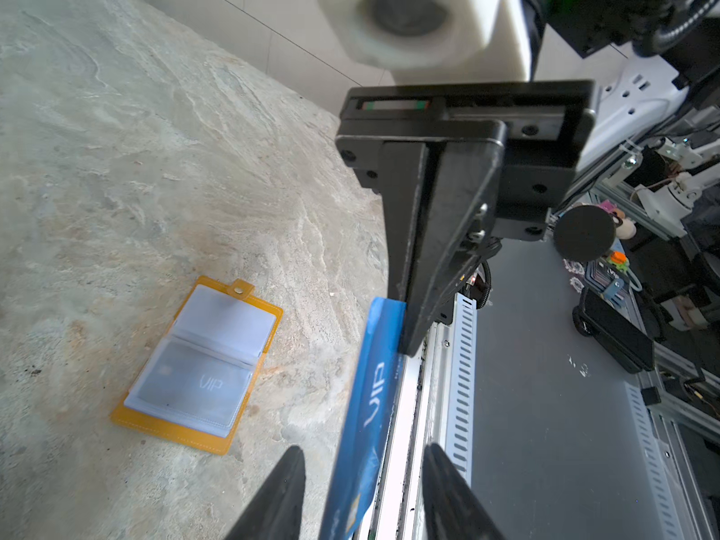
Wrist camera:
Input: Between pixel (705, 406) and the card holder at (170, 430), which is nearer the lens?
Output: the card holder at (170, 430)
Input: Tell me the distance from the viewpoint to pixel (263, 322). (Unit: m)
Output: 0.359 meters
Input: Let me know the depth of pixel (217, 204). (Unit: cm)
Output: 42.9 centimeters
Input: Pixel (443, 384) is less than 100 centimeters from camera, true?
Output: yes
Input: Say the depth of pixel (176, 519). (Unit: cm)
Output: 24.8 centimeters
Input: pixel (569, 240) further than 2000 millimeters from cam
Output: no
